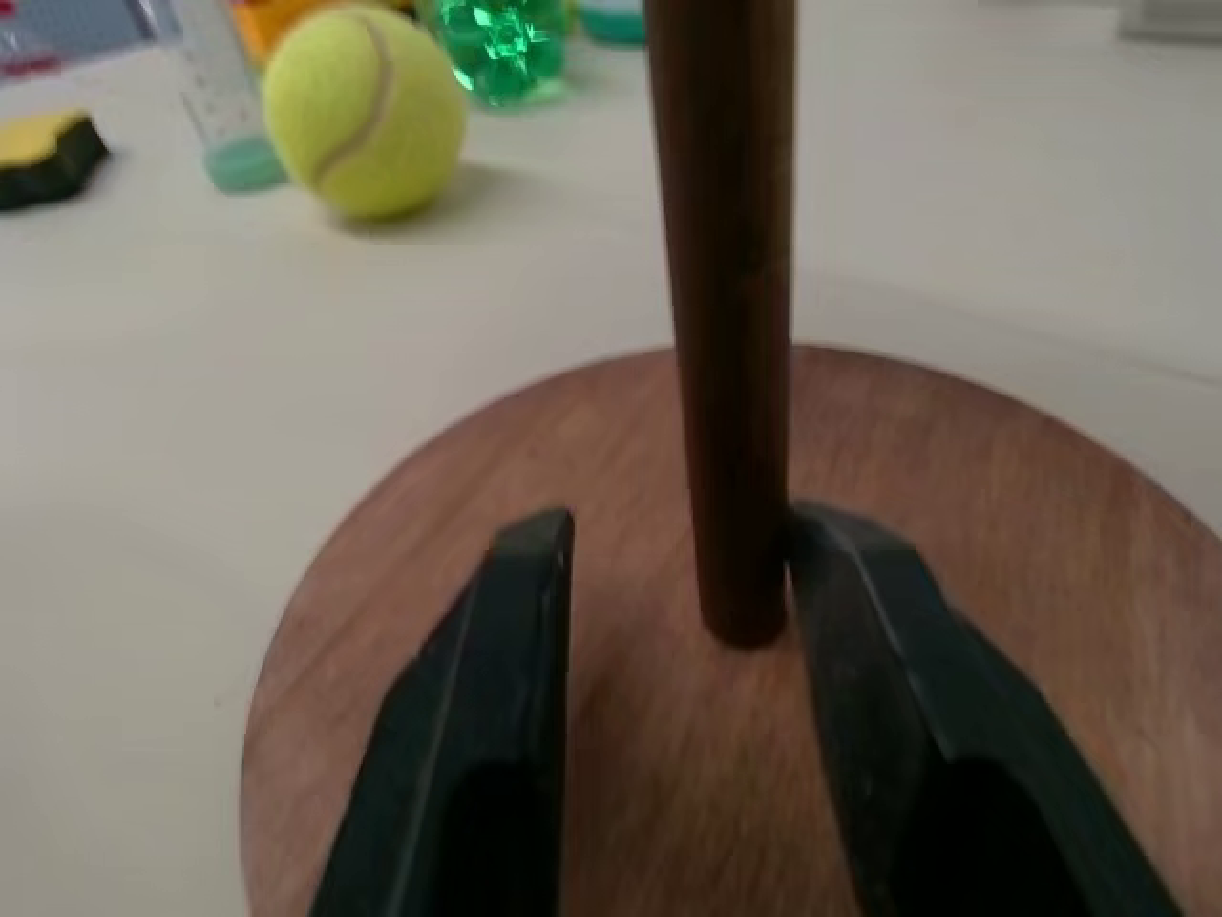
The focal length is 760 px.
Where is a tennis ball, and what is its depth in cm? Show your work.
Location: (363, 96)
Edges: (280, 154), (449, 69)
Apparent span = √((449 - 280)² + (154 - 69)²) = 189 px
True span ≈ 6.0 cm
Distance = focal length × true span / apparent span = 760 × 6.0 / 189 = 24.1 cm
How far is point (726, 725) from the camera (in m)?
0.098
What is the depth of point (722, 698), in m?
0.101
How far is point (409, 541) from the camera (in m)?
0.129
